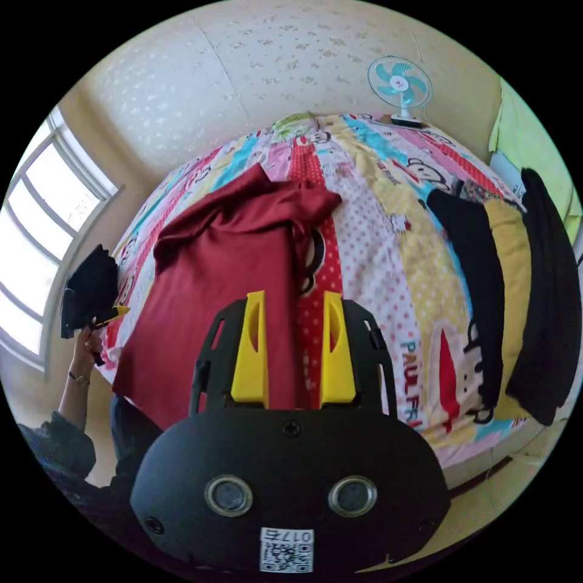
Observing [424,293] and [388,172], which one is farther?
[388,172]

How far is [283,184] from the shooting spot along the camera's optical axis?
0.36 m

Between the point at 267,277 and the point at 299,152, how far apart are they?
1.721 feet

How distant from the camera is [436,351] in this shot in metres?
0.16

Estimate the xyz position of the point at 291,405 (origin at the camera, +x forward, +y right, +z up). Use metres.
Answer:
(0.172, -0.001, -0.121)

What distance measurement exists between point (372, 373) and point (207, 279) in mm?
306

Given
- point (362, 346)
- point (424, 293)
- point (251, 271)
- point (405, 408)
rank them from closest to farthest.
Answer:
point (362, 346) → point (405, 408) → point (424, 293) → point (251, 271)

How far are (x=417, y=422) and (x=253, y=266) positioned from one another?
31.4cm

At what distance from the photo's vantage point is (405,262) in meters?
0.22

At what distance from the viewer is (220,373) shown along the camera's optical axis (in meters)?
0.07

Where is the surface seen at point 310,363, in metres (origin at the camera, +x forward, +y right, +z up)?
(0.197, 0.021, -0.079)

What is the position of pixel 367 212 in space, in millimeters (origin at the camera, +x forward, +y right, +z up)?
(275, 139, 159)

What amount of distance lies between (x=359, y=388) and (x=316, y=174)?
467mm

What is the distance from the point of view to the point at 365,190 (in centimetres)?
29.8

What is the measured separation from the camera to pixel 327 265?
25.1 cm

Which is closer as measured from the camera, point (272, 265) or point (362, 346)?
point (362, 346)

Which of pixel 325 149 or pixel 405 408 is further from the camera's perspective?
pixel 325 149

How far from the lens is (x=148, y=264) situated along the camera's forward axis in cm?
41.6

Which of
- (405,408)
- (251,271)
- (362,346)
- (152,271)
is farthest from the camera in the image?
(152,271)

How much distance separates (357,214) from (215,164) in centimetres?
81.0

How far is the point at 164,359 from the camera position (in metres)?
0.25

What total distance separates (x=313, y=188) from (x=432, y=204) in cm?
24.4

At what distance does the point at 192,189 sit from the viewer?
0.57 m
